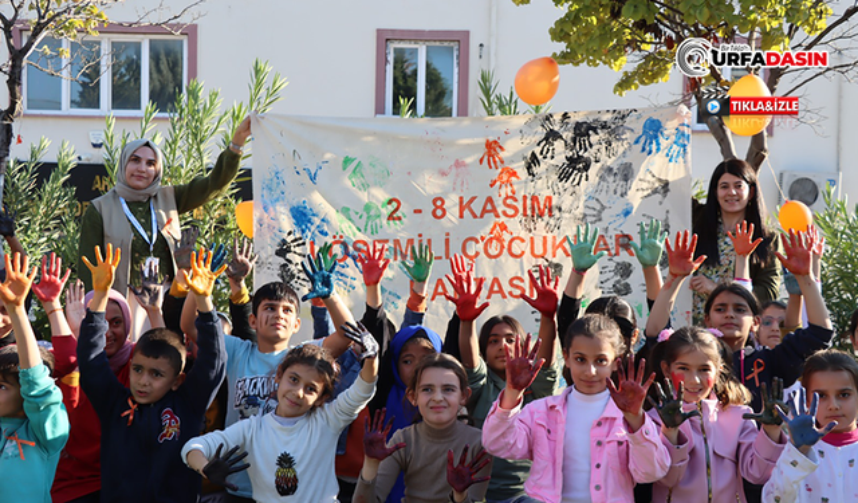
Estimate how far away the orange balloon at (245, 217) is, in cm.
617.2
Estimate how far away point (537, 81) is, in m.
6.238
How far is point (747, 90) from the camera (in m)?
5.793
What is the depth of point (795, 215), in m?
6.176
